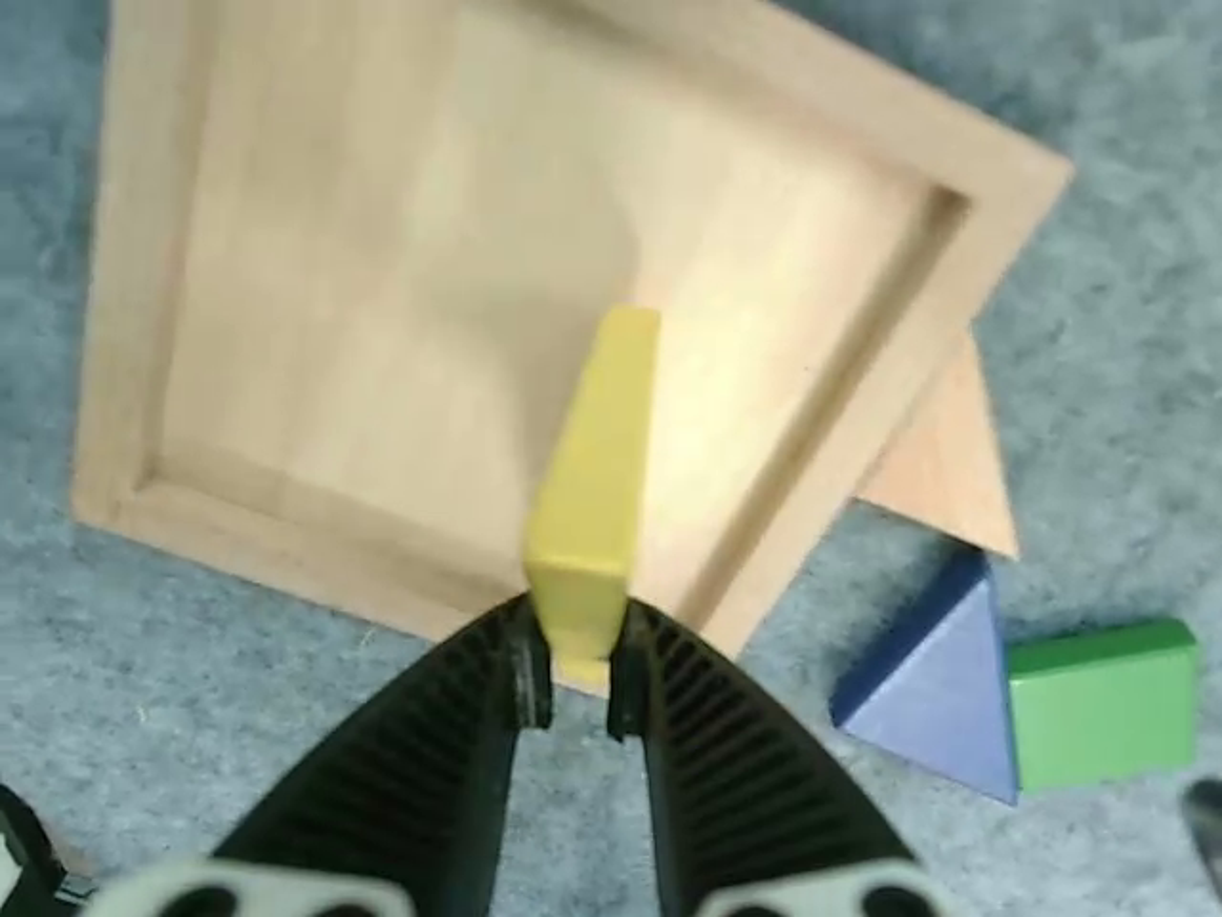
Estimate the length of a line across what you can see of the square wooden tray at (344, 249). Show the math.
Real size ≈ 13.3 cm
Edges: (90, 290), (971, 341)
Apparent size = √((971 − 90)² + (341 − 290)²) = 882 px
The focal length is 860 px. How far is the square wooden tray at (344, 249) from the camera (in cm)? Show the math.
Depth = focal length × real size ÷ apparent size = 860 × 13.3 ÷ 882 = 13.0 cm
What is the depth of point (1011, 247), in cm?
12.3
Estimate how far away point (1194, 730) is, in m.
0.17
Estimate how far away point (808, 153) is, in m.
0.12
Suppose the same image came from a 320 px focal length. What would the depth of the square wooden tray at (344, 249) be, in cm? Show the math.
Depth = focal length × real size ÷ apparent size = 320 × 13.3 ÷ 882 = 4.8 cm
